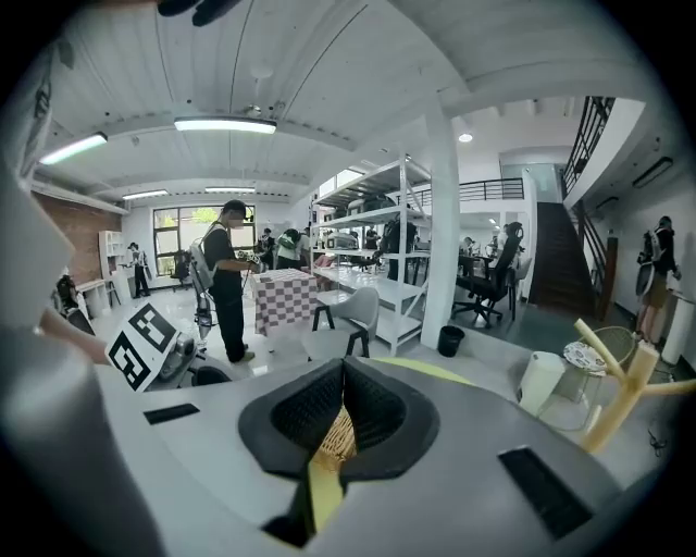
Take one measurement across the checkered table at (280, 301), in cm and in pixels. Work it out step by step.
Actual span ≈ 63.8 cm
Endpoints: (254, 304), (316, 298)
Span in pixels = sqrt((316 - 254)^2 + (304 - 298)^2) = 62 px
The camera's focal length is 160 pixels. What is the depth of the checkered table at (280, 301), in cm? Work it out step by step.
Depth = focal length * actual span / span in pixels = 160 * 63.8 / 62 = 164.6 cm
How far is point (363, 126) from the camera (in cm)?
191.6
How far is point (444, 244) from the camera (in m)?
1.46
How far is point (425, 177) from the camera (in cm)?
153.2
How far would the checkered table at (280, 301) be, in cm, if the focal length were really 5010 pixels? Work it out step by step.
Depth = focal length * actual span / span in pixels = 5010 * 63.8 / 62 = 5155.5 cm
